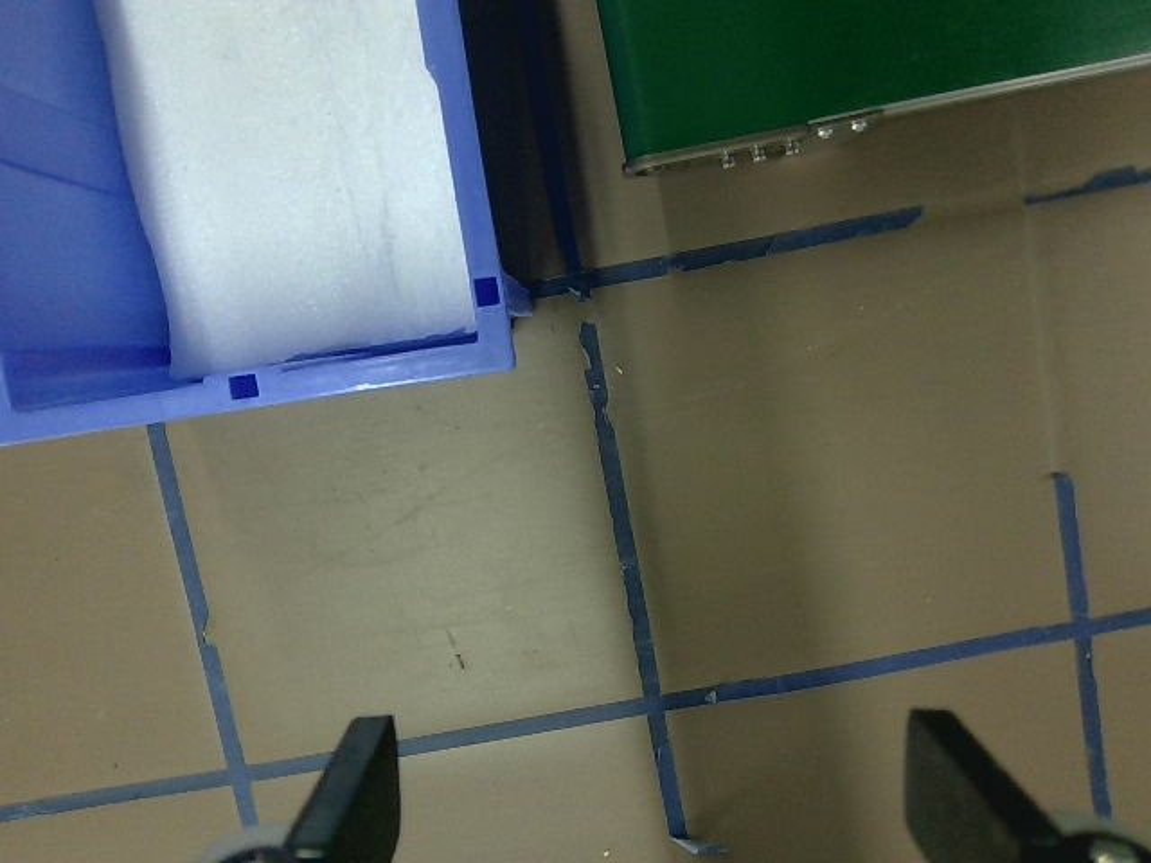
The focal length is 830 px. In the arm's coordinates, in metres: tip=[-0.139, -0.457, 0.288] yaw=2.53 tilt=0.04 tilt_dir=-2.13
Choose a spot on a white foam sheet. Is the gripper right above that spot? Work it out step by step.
White foam sheet: pixel (285, 144)
Going straight down, the gripper lands at: (609, 500)
Error right in the image ≈ -0.154 m
Error up in the image ≈ 0.183 m
Image right, in the arm's axes = (cos(yaw), sin(yaw)) = (cos(2.53), sin(2.53)) = (-0.819, 0.574)
Image up, in the arm's axes = (-sin(yaw), cos(yaw)) = (-0.574, -0.819)
Move = error right * image right + error up * image up = -0.154 * (-0.819, 0.574) + 0.183 * (-0.574, -0.819) = (0.021, -0.238) m
Goal = tip + move = (-0.139, -0.457) + (0.021, -0.238) = (-0.118, -0.695) m
Distance to move = sqrt(0.021^2 + (-0.238)^2) = 0.239 m
Lined up (within 0.02 m)? 0.239 >= 0.02, so no
